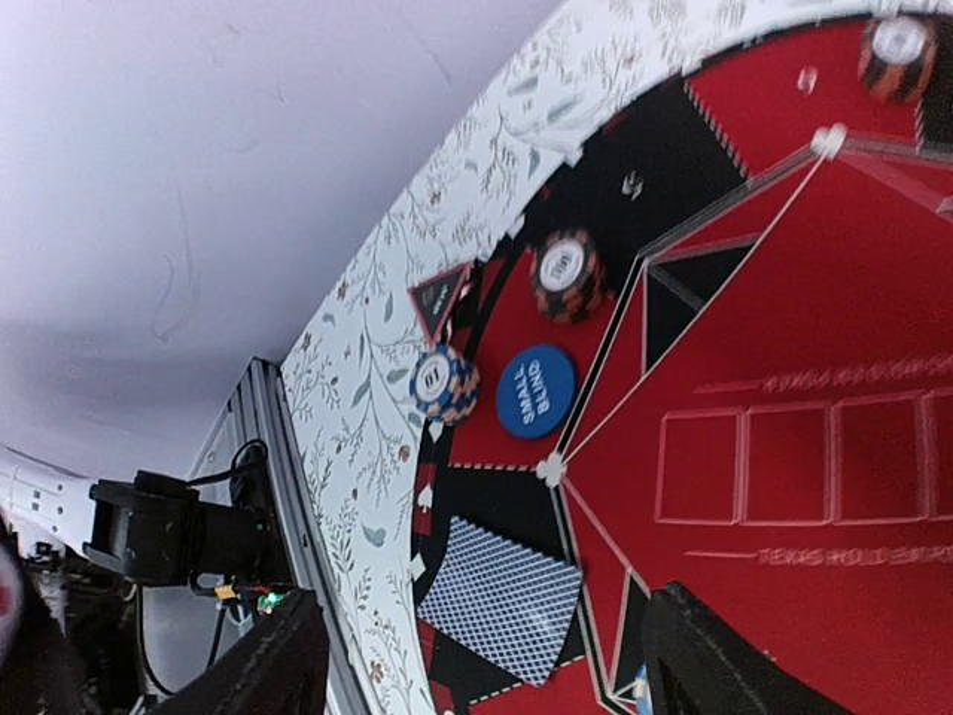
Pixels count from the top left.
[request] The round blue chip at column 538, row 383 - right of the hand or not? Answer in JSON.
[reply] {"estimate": true}
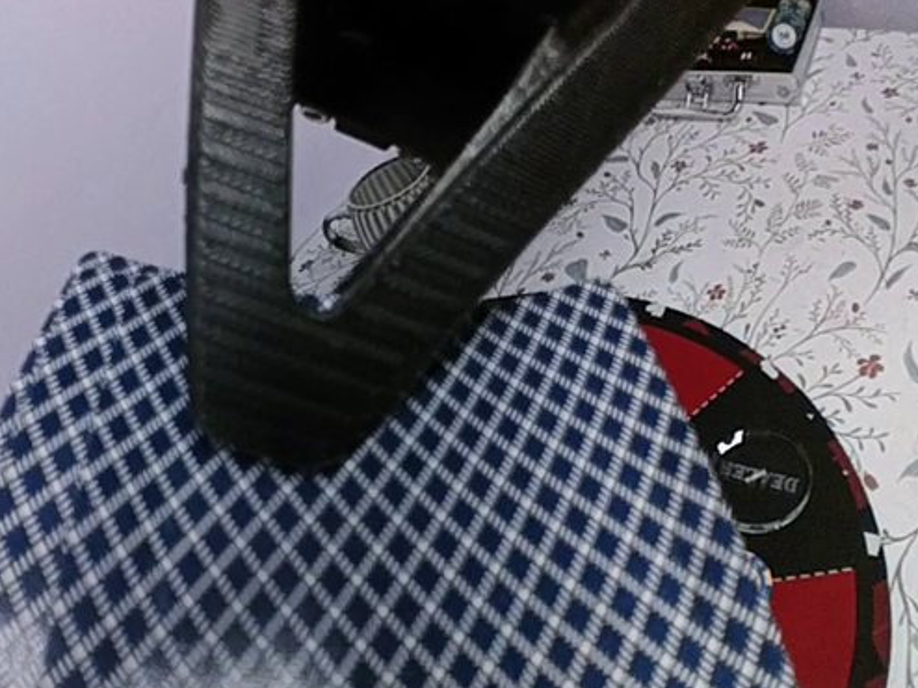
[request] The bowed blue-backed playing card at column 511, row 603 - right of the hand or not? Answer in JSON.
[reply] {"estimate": true}
